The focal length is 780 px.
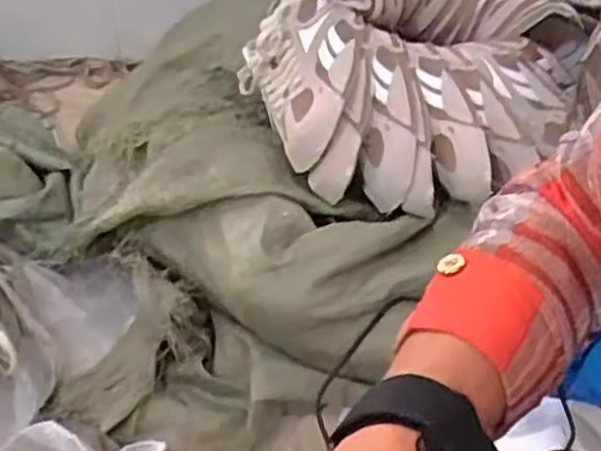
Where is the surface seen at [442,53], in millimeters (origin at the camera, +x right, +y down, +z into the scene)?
(169, -205, 919)

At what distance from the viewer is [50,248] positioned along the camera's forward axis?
1003 mm

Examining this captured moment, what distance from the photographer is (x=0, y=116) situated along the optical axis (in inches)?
47.99

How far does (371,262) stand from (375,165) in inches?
4.16

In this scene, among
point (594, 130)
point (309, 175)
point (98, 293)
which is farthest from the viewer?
point (98, 293)

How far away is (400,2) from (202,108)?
0.927 ft

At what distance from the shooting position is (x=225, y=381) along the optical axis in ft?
2.904

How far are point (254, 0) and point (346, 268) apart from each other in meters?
0.619

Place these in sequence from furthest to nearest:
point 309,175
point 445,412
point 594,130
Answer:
point 309,175, point 594,130, point 445,412

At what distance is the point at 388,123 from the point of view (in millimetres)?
854

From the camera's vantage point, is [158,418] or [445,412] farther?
[158,418]

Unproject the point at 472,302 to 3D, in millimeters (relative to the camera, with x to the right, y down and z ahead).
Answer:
(71, 32, 320)

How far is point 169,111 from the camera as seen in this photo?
102.0cm

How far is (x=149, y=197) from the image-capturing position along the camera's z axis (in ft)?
2.909

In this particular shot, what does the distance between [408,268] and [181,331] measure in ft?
0.872

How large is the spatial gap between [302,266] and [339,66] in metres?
0.235

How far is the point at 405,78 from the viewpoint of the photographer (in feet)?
2.892

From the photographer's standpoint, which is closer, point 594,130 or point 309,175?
point 594,130

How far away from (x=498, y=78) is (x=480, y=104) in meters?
0.058

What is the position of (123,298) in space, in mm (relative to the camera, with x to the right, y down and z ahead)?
(-214, 89, 981)

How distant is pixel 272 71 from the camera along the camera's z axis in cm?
90.1

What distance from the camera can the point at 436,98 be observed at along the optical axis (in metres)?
0.873

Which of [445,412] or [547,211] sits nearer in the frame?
[445,412]
